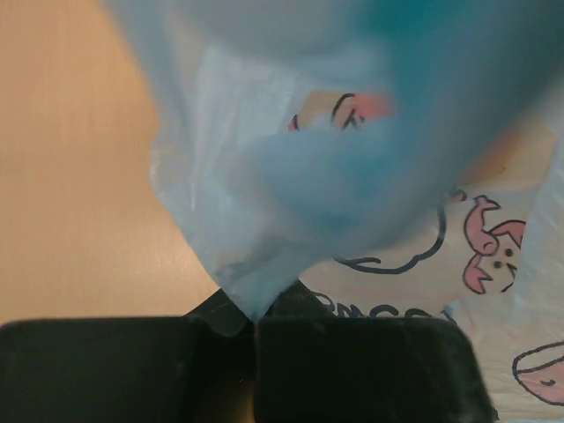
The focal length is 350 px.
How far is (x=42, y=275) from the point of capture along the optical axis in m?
0.284

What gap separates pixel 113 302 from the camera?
284mm

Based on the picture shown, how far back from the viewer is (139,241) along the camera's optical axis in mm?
294

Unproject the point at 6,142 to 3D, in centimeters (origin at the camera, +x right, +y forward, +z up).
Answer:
(-24.6, 30.2, 6.6)

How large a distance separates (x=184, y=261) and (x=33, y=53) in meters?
0.243

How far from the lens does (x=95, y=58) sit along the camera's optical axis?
321mm

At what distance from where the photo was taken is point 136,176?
30.3 centimetres

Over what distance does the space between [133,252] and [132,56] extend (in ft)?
0.605

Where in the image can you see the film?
(264, 220)

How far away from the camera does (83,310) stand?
0.924ft

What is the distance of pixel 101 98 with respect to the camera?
1.030 feet

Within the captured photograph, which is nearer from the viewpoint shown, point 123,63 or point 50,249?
point 50,249

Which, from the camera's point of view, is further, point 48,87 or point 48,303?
point 48,87

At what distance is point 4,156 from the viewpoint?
0.300 m

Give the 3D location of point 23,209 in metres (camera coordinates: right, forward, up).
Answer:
(-0.224, 0.293, 0.006)

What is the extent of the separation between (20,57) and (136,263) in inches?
8.81

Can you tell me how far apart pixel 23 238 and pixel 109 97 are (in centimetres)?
14.4
